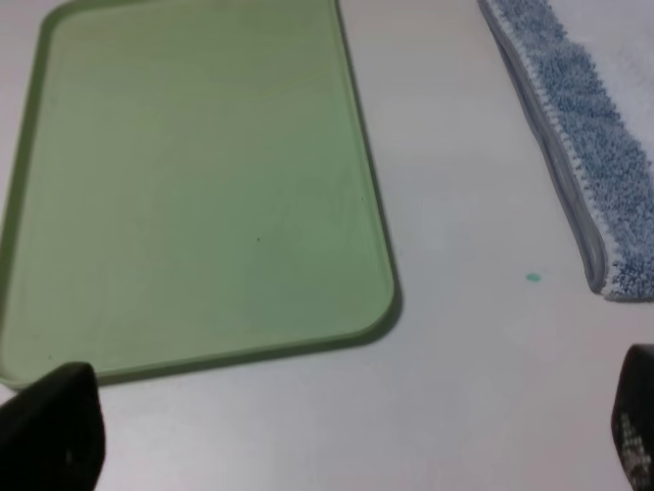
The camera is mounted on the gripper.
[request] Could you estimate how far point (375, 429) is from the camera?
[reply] 352 mm.
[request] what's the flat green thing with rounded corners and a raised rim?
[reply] a tray
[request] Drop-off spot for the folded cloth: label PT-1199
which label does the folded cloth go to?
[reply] PT-1199
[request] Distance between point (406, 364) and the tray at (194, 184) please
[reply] 203 mm.
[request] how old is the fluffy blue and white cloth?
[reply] can't tell from the photo
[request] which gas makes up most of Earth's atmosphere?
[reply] nitrogen
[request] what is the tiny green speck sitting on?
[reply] the pale tabletop
